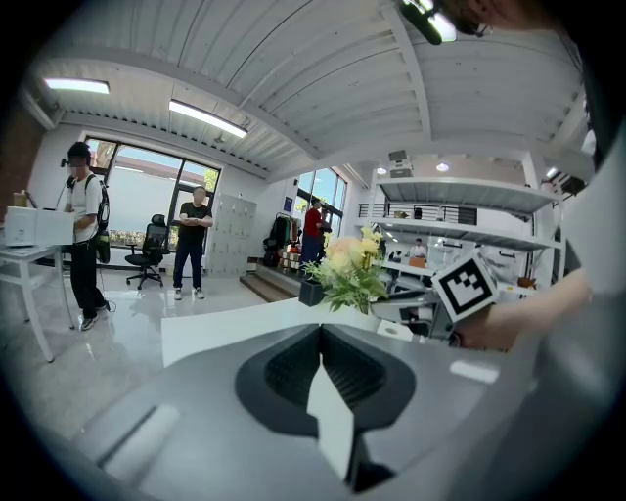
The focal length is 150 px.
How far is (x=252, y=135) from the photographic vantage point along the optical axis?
85.93 inches

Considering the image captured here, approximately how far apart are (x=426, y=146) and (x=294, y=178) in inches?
150.48

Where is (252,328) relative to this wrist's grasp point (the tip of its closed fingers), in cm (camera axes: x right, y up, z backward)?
(-22.3, -21.0, -33.2)

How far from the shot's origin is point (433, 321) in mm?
156

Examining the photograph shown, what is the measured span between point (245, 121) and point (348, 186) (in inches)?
231.08

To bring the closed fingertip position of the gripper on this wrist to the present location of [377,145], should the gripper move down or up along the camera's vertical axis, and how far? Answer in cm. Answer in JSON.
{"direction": "up", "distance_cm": 166.3}

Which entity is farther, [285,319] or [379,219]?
[379,219]

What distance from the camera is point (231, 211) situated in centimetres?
285.5

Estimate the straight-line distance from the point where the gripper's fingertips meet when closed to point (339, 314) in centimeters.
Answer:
62.5

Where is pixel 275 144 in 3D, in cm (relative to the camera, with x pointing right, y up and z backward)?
(-80.5, 207.5, -245.6)

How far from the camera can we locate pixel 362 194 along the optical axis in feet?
25.788

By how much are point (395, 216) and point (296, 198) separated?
4054mm

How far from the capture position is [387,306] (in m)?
0.222

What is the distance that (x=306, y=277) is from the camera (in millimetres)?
3074

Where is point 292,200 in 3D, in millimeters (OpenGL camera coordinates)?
(-753, 1608, -4521)

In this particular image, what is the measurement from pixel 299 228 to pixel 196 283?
3.112 meters

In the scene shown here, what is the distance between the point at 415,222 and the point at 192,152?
421.7cm

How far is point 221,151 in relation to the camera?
2.655 metres

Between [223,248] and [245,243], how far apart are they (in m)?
0.500

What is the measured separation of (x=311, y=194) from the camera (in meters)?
5.412

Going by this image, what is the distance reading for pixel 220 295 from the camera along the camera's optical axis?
2.153 m

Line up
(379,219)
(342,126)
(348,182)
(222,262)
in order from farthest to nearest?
1. (348,182)
2. (222,262)
3. (342,126)
4. (379,219)

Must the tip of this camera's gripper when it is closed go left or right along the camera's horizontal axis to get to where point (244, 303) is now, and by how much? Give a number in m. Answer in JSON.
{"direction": "left", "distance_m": 1.130}

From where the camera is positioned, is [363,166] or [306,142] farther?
[363,166]

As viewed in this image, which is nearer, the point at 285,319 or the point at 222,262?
the point at 285,319

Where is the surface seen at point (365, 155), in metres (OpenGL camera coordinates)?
(0.790, 1.551, -2.085)

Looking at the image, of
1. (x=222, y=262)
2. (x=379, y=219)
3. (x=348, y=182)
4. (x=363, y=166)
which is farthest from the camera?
(x=348, y=182)
